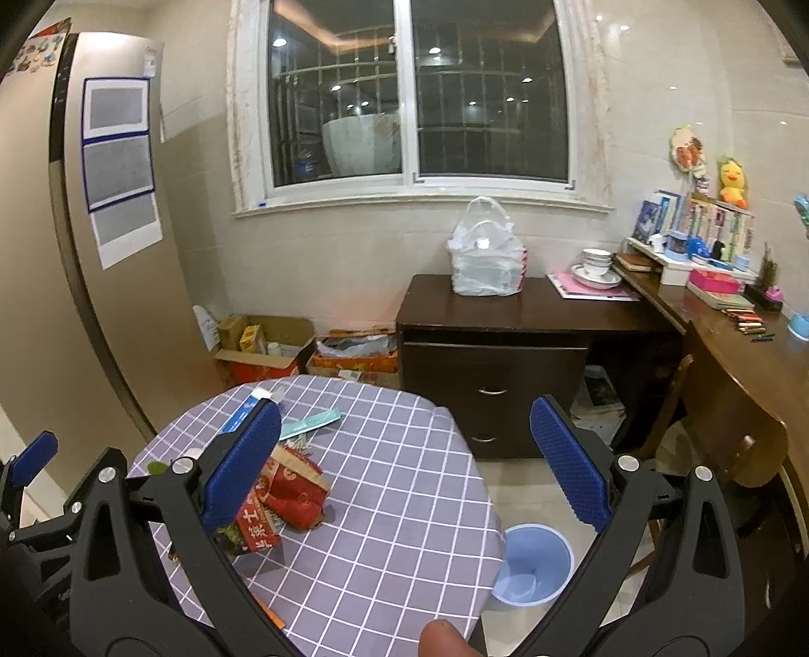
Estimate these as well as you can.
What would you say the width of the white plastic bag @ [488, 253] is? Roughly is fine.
25 centimeters
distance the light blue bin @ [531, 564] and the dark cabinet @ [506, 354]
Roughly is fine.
67 centimeters
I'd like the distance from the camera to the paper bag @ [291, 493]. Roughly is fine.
30 centimeters
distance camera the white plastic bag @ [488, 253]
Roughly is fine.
93 centimeters
